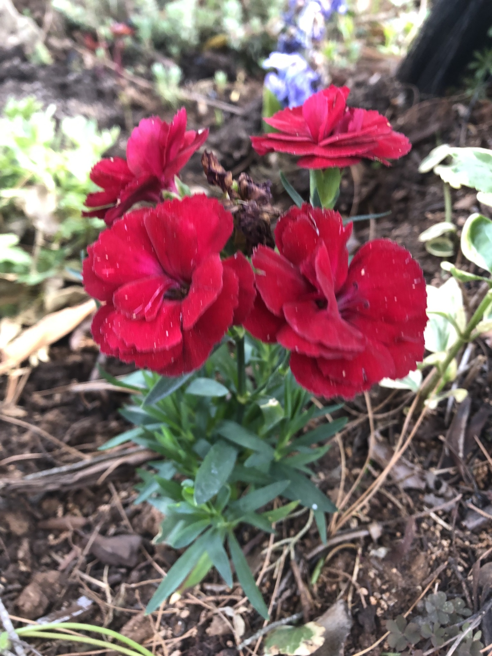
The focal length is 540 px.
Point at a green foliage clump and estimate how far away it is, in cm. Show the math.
Location: (226, 457)
Opposite edges: (197, 583), (250, 337)
Apparent span = sqrt((250 - 197)^2 + (583 - 337)^2) = 252 px
True span ≈ 9.2 cm
Distance from the camera = focal length * true span / apparent span = 540 * 9.2 / 252 = 19.7 cm
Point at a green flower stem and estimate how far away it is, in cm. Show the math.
Location: (241, 366)
Opposite edges: (239, 337), (241, 397)
Apparent span = sqrt((241 - 239)^2 + (397 - 337)^2) = 60 px
True span ≈ 2.0 cm
Distance from the camera = focal length * true span / apparent span = 540 * 2.0 / 60 = 18.0 cm
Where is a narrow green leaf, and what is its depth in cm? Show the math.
Location: (247, 577)
Opposite edges: (228, 534), (264, 619)
Apparent span = sqrt((264 - 228)^2 + (619 - 534)^2) = 92 px
True span ≈ 3.2 cm
Distance from the camera = focal length * true span / apparent span = 540 * 3.2 / 92 = 18.8 cm
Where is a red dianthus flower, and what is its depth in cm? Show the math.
Location: (338, 304)
Opposite edges: (275, 229), (404, 375)
Apparent span = sqrt((404 - 275)^2 + (375 - 229)^2) = 195 px
True span ≈ 4.8 cm
Distance from the camera = focal length * true span / apparent span = 540 * 4.8 / 195 = 13.3 cm
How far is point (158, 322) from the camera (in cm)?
13.0
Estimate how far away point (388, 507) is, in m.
0.220
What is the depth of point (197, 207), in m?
0.134
